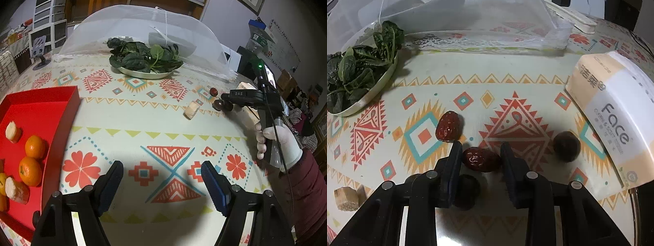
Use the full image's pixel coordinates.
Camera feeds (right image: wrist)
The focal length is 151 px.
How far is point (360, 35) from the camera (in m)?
0.30
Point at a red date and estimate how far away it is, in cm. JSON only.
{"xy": [481, 159], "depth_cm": 11.0}
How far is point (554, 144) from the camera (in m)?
0.12
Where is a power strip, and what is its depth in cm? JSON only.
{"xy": [572, 16], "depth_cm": 25.2}
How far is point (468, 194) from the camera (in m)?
0.09
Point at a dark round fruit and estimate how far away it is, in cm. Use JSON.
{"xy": [566, 145], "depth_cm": 10.3}
